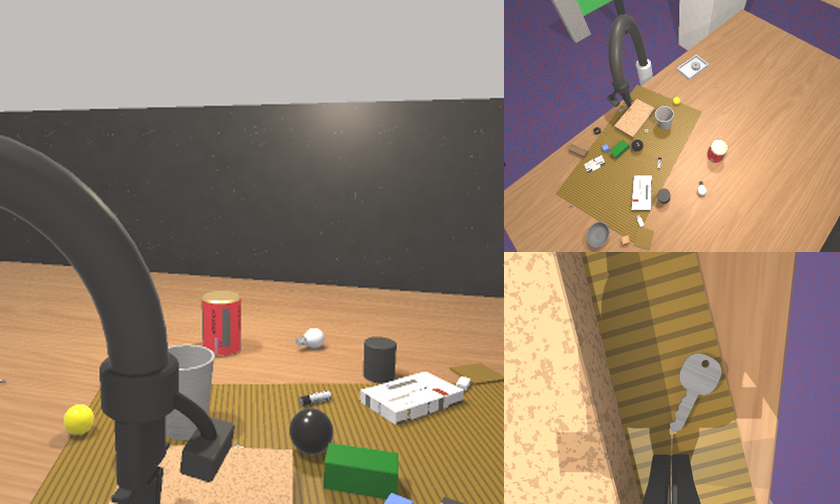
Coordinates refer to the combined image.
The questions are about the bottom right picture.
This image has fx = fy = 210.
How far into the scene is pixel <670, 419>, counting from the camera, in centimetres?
11.4
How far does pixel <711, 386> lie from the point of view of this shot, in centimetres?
10.8
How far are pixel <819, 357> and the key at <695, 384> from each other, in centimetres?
94.7
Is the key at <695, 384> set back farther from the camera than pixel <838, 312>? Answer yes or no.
No
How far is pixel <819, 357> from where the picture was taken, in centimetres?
85.1
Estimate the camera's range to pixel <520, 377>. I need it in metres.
0.081
